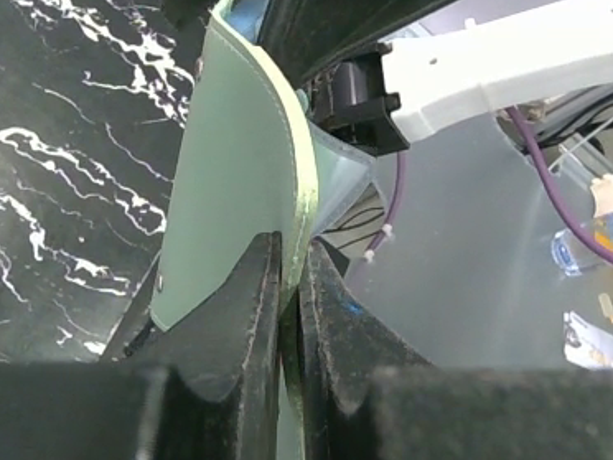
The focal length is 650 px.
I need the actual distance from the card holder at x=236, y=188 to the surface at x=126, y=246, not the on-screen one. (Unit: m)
approximately 0.337 m
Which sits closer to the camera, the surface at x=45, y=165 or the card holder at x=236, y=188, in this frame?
the card holder at x=236, y=188
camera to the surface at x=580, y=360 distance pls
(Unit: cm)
approximately 71.2 cm
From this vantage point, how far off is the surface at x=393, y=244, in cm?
approximately 62.0 cm
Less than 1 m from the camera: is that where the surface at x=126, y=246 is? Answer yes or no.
yes
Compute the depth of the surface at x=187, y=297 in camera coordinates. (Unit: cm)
approximately 19.6 cm
